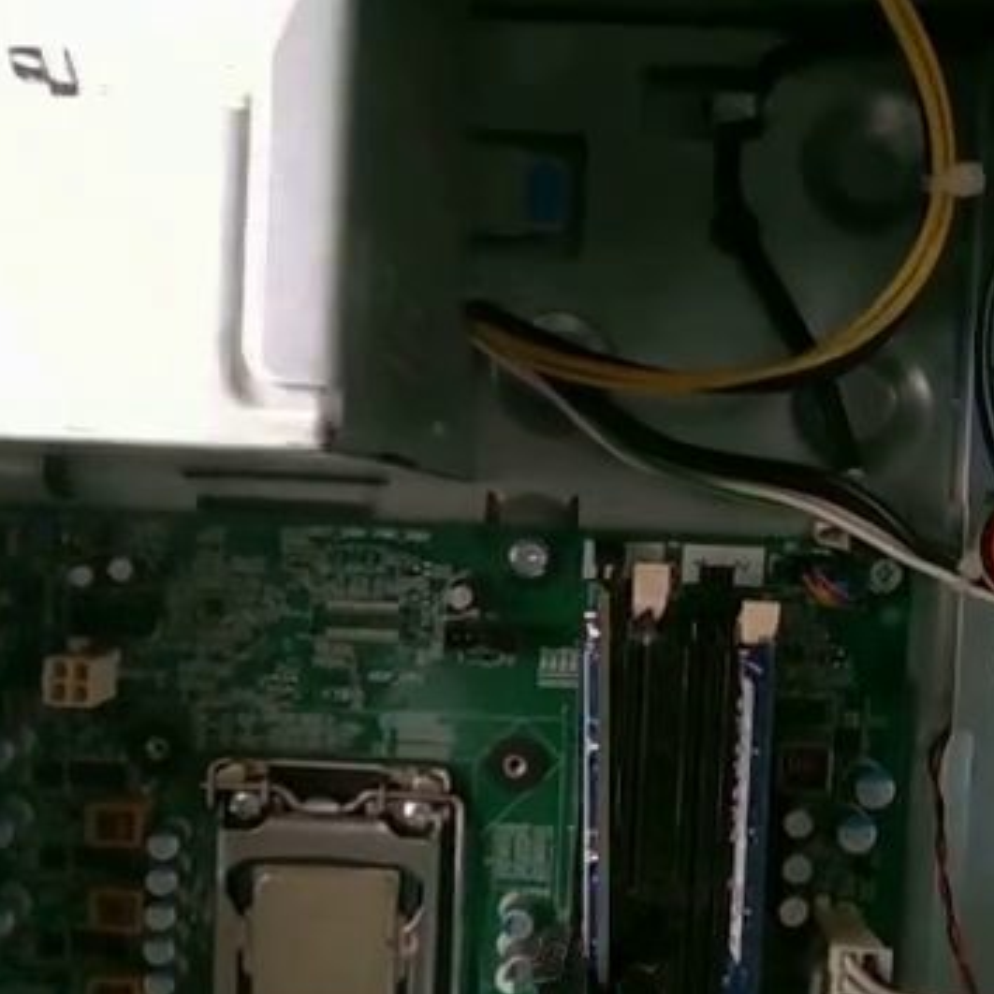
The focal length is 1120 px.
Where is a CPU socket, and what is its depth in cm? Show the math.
Position in the image: (338, 855)
Edges: (214, 916), (447, 916)
Size in pixels = 447 − 214 = 233 px
Physical size ≈ 4.8 cm
Distance from the camera = focal length × physical size ÷ size in pixels = 1120 × 4.8 ÷ 233 = 23.1 cm
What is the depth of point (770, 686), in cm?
21.3
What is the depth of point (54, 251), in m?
0.088
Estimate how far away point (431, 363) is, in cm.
15.5
